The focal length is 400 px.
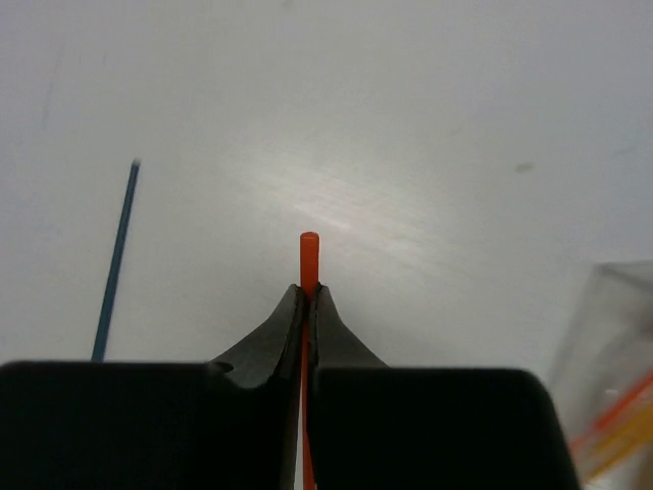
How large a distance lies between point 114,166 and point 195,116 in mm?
68

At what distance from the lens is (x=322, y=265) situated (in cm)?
28.5

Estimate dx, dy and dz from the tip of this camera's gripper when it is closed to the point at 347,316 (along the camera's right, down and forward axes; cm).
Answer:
(2.1, 3.0, 13.4)

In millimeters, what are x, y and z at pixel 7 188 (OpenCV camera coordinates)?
(-231, -45, 286)

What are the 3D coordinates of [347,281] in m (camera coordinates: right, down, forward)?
(0.015, 0.021, 0.285)

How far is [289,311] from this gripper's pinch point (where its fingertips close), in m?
0.037

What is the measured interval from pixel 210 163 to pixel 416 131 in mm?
150

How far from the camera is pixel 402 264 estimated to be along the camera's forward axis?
0.935ft

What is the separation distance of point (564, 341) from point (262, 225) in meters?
0.231

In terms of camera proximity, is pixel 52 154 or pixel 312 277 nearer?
pixel 312 277

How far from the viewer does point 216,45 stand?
29.0 cm

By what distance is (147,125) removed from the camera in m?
0.288

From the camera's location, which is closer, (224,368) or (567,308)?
(224,368)

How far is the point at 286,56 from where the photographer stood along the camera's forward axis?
29.0 centimetres

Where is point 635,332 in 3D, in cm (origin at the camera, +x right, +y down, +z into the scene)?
(22.0, 5.8, 28.2)

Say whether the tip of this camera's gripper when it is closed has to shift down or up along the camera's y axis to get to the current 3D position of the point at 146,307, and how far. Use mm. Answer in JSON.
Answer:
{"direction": "down", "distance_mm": 24}

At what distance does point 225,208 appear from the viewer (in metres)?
0.286

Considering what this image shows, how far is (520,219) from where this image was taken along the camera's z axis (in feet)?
0.939

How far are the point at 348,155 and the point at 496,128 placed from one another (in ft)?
0.360

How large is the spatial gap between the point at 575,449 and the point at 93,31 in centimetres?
45.9

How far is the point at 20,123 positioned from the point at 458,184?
32.1cm

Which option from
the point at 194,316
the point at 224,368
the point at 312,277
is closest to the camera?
the point at 224,368

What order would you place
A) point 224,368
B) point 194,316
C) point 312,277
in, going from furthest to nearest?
point 194,316, point 312,277, point 224,368

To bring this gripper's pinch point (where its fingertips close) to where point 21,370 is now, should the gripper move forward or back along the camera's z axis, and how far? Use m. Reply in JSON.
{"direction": "back", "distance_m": 0.116}

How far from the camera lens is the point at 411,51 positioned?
29.0 cm

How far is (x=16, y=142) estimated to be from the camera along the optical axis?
11.30 inches
